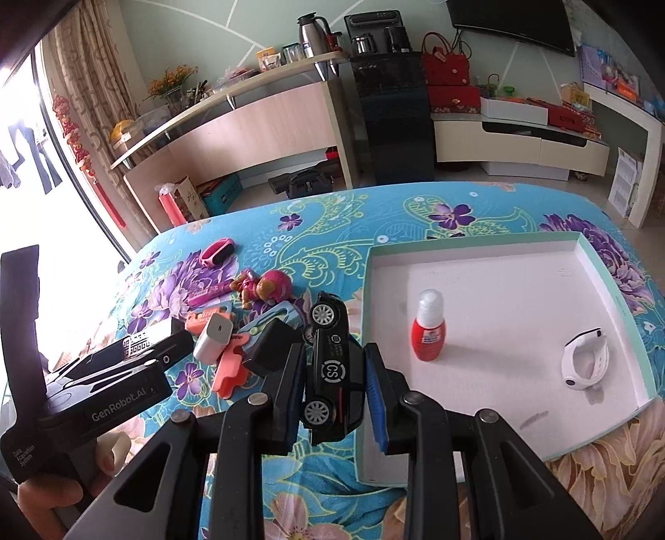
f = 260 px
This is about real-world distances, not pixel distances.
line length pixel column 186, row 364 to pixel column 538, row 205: 21.7 inches
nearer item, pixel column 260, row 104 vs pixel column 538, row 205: pixel column 538, row 205
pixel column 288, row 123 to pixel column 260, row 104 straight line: 8.0 inches
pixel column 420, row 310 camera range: 6.4 inches
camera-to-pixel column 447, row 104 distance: 39.8 inches
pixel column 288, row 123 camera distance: 47.8 inches
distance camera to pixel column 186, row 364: 10.4 inches
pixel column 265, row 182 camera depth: 67.5 inches
